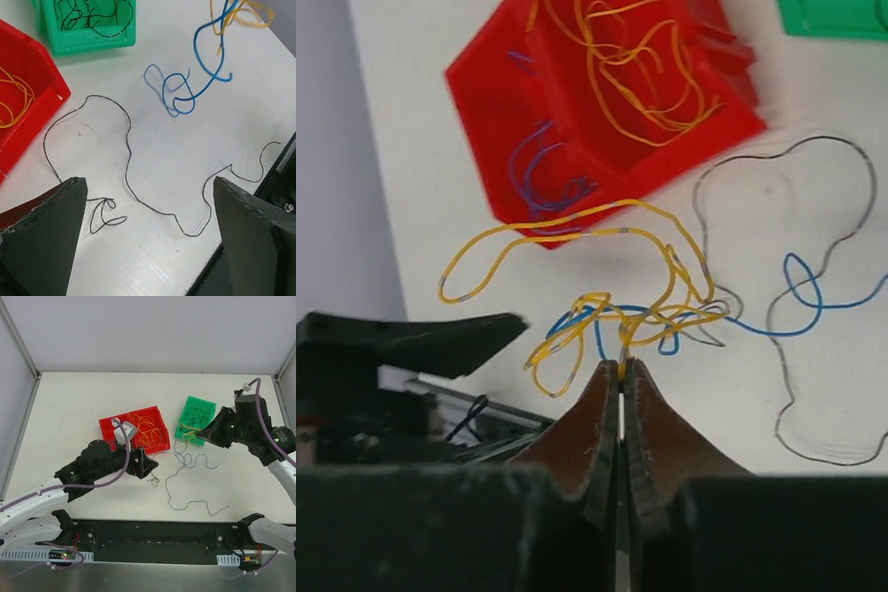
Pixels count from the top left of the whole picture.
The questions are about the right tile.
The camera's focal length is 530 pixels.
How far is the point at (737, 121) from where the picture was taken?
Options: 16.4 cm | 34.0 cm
34.0 cm
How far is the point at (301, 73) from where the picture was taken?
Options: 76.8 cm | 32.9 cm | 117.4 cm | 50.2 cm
76.8 cm
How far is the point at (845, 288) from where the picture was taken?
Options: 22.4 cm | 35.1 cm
35.1 cm
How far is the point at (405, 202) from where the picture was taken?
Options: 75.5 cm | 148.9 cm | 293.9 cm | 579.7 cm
75.5 cm
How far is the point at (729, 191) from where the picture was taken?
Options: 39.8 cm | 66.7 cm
39.8 cm
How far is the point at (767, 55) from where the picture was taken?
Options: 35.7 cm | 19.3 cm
35.7 cm
